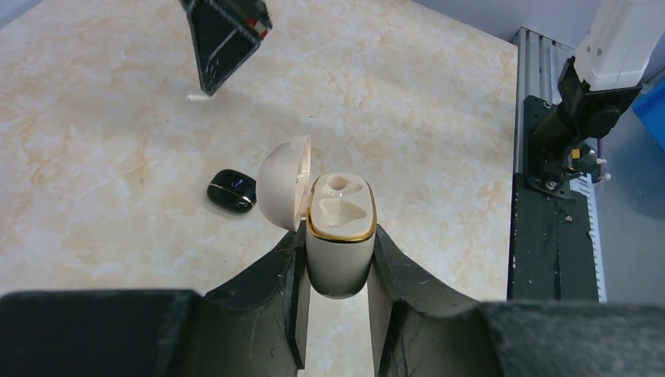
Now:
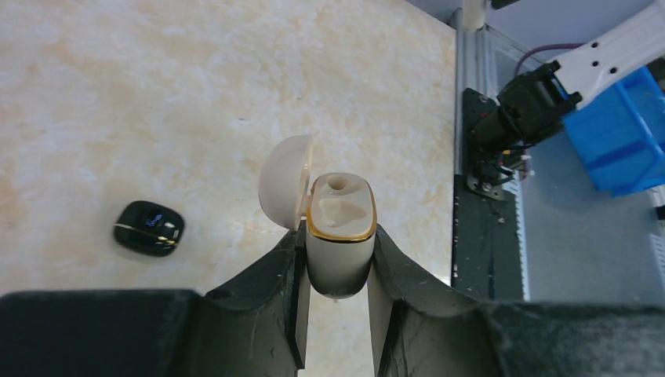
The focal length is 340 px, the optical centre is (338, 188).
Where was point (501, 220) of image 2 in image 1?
[568, 218]
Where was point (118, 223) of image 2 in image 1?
[211, 183]
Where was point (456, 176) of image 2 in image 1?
[516, 174]
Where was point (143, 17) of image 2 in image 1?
hidden
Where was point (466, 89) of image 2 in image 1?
[528, 97]
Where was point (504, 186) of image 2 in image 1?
[573, 187]
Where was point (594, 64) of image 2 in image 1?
moved
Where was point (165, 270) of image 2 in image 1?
[242, 226]
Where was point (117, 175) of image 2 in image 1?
[213, 153]
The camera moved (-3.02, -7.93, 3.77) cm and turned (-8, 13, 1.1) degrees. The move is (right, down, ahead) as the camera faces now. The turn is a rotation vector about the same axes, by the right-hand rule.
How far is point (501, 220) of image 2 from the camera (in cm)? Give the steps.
Same point in image 1: (568, 218)
Lens distortion: small
With the camera's turn undone = (568, 218) rotated by (8, -13, -1.1) degrees = (469, 166)
Disparity in y = 166 - 220 = -54 px
Pixels from centre = 166 - 188 = -22 px
Depth = (focal length × move down - pixels from centre × move ahead) / disparity = (340 × (-7.93) - (-22) × 3.77) / (-54) = (-2696.2 - (-82.94)) / (-54) = -2613.26 / (-54) = 48.4 cm
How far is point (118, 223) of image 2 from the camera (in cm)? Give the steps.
Same point in image 1: (211, 183)
Lens distortion: small
With the camera's turn undone = (211, 183) rotated by (8, -13, -1.1) degrees = (110, 135)
Disparity in y = 135 - 223 = -88 px
Pixels from centre = 135 - 188 = -53 px
Depth = (focal length × move down - pixels from centre × move ahead) / disparity = (340 × (-7.93) - (-53) × 3.77) / (-88) = (-2696.2 - (-199.81)) / (-88) = -2496.39 / (-88) = 28.4 cm
